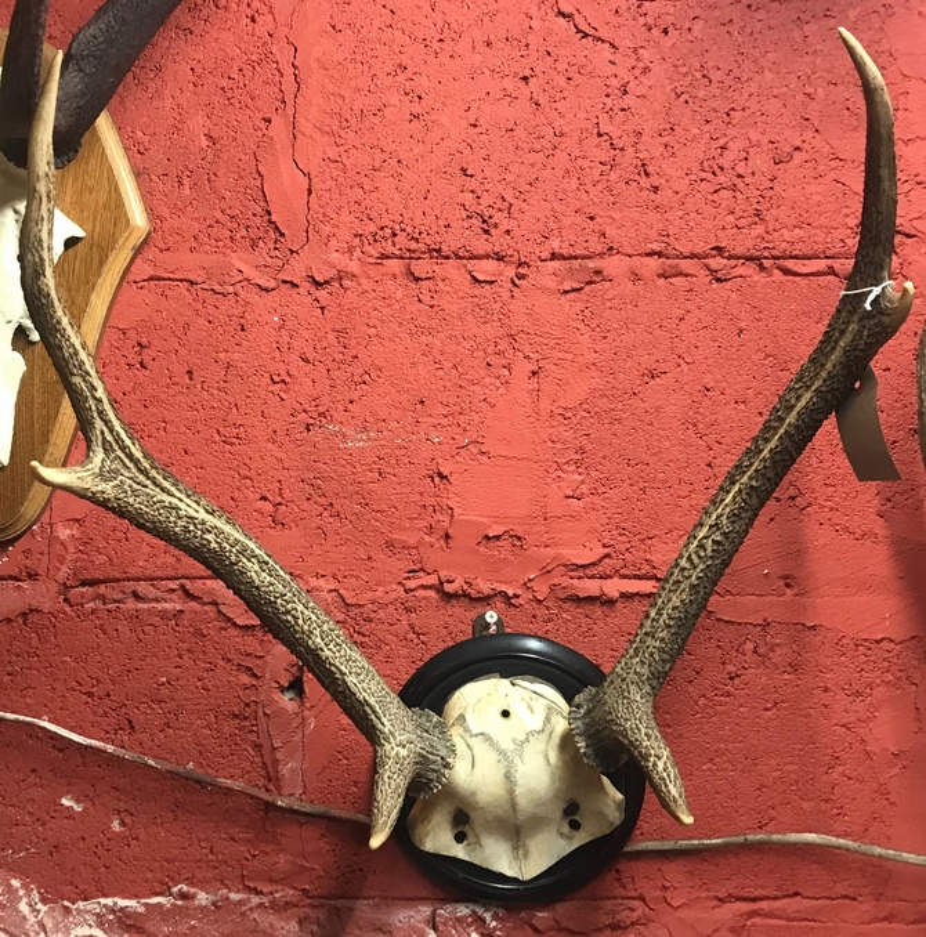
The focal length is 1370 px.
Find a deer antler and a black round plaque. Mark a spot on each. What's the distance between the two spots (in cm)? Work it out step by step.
Deer antler: at (752, 477), depth: about 86.9 cm
Black round plaque: at (567, 683), depth: about 102.6 cm
Offset across the image: about 18.8 cm
Depth offset = 102.6 - 86.9 = 15.7 cm
Total distance = sqrt(offset across the image^2 + depth offset^2) = sqrt(18.8^2 + 15.7^2) = 24.5 cm
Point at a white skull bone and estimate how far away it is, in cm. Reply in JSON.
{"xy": [513, 781], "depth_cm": 93.8}
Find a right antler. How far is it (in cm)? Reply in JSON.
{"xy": [214, 529], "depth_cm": 85.5}
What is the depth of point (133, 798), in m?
1.09
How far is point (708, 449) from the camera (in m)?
1.12
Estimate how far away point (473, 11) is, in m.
1.16
